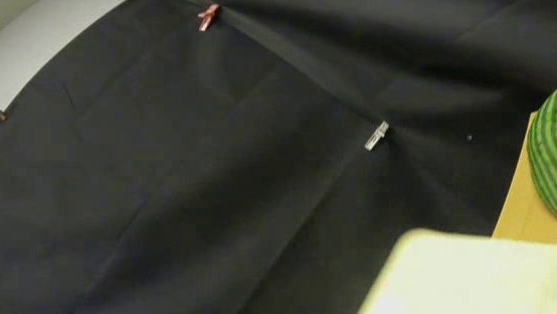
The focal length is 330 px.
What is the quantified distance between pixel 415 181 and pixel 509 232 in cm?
40.6

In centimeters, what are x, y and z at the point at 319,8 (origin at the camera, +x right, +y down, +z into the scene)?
(8.1, -45.2, 78.5)

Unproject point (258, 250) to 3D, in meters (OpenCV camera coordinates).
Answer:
(-0.057, 0.272, 0.824)

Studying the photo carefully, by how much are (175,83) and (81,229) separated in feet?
1.768

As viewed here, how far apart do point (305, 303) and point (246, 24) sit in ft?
3.059

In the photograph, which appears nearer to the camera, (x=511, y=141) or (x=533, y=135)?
(x=533, y=135)

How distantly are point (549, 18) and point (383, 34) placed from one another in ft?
1.332

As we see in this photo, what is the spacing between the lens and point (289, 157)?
0.896 meters

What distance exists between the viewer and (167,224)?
32.28 inches

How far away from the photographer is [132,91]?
91.3 cm

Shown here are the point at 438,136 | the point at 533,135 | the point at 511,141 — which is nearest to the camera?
the point at 533,135

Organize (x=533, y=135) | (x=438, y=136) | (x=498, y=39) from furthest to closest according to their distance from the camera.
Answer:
(x=438, y=136) → (x=498, y=39) → (x=533, y=135)

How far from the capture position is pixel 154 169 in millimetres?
862

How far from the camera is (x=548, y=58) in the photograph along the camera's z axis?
52.7cm

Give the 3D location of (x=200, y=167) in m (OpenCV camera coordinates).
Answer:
(-0.209, 0.026, 0.866)

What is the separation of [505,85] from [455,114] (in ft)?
0.572

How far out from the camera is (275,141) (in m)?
0.897

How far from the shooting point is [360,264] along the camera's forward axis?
0.817 m

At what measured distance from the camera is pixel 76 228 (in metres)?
0.802

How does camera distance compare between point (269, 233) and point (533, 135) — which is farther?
point (269, 233)

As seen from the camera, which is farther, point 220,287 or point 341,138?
point 341,138

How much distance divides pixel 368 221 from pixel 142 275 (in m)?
0.644

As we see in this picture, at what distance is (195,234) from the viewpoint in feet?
2.698
